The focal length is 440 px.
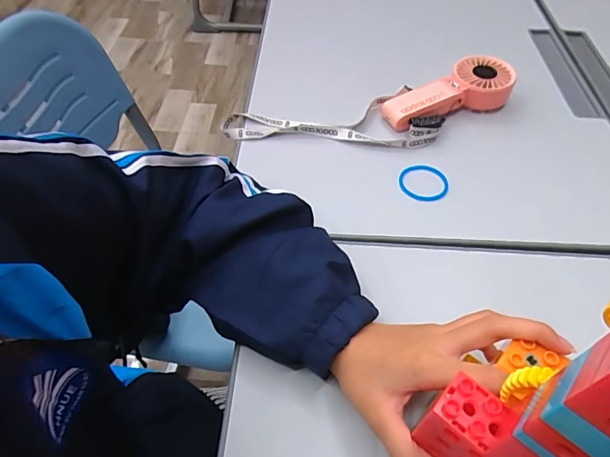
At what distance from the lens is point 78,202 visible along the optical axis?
0.30 m

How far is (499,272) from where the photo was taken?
17.91 inches

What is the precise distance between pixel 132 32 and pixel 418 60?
1395 mm

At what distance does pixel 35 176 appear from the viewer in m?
0.27

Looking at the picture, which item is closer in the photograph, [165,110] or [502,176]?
[502,176]

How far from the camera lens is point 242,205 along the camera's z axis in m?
0.40

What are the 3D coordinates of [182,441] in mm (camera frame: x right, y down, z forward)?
(-127, 222, 454)

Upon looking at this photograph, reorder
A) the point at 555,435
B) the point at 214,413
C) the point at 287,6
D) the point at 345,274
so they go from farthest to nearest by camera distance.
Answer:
the point at 287,6 > the point at 214,413 > the point at 345,274 > the point at 555,435

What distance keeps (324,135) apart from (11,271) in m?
0.39

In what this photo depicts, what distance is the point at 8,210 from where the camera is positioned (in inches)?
9.66

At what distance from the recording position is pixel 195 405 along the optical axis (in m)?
0.50

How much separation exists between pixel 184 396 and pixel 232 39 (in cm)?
175.4

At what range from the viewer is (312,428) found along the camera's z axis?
0.34 m

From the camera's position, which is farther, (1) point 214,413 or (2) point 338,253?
(1) point 214,413

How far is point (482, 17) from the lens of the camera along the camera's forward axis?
38.97 inches

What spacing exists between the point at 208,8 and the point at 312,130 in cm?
192.9

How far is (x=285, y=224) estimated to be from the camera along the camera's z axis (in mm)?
395

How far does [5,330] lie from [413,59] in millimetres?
1107

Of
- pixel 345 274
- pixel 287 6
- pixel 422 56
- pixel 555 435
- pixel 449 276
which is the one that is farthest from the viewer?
pixel 422 56

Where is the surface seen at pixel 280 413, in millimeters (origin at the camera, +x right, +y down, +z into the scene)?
(-19, 148, 349)

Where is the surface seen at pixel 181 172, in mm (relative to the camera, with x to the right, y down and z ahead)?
(-114, -51, 405)

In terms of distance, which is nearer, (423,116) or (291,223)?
(291,223)

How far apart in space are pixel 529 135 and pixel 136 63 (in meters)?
1.57
